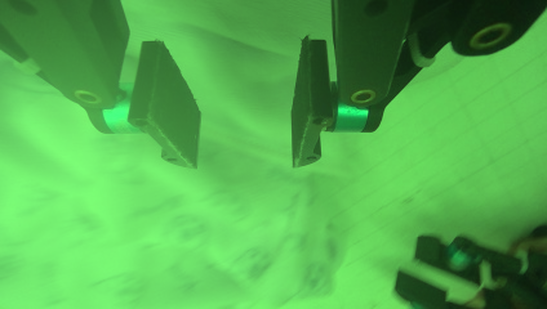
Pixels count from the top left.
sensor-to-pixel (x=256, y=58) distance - 156 mm
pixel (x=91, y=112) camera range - 75 mm
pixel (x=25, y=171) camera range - 169 mm
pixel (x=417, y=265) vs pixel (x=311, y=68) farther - pixel (x=417, y=265)
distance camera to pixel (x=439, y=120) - 183 mm
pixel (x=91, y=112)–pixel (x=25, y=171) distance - 140 mm
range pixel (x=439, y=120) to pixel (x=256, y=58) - 125 mm
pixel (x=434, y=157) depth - 198 mm
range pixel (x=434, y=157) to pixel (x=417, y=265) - 122 mm
